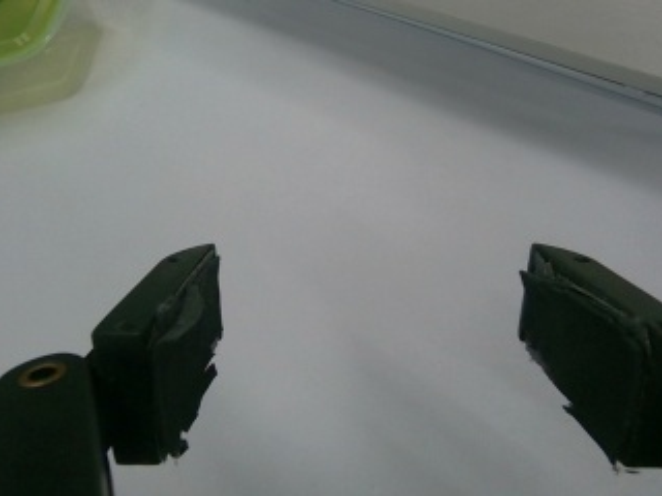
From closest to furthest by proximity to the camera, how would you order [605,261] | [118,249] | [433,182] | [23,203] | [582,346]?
[582,346], [605,261], [433,182], [118,249], [23,203]

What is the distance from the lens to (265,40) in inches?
11.99

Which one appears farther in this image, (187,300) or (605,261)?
(605,261)

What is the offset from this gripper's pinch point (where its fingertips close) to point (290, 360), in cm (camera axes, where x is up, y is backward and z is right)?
(-4.3, -8.6, -2.7)

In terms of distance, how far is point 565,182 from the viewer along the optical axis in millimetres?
205

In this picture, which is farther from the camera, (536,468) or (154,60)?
(154,60)

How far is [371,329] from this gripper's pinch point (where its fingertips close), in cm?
8.9

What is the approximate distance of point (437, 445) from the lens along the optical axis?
169mm

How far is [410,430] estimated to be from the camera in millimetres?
173

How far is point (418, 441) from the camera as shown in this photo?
0.561 ft

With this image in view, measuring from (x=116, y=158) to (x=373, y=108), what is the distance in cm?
16.5

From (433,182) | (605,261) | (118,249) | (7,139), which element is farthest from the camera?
(7,139)

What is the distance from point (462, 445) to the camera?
0.548 feet

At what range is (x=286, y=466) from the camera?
0.586ft

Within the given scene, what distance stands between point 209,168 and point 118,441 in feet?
0.689

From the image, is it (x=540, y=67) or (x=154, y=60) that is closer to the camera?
(x=540, y=67)

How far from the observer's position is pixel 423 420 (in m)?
0.174

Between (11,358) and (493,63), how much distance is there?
11.94 inches

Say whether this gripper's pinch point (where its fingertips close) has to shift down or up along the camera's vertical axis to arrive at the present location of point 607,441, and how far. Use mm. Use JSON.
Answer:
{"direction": "down", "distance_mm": 26}

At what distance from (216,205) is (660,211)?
212mm

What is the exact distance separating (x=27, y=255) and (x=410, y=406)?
9.31 inches

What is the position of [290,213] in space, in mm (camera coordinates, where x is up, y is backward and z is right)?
(18, -234, -21)

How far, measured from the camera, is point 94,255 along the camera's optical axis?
25.4cm

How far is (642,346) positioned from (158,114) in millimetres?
298

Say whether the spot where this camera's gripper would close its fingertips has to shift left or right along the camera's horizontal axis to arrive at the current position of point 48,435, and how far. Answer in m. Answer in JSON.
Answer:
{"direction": "left", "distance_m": 0.044}

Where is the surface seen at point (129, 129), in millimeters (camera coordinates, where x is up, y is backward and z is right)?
(79, -296, -133)

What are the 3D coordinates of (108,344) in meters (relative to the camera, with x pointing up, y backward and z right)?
(-0.014, -0.067, -0.033)
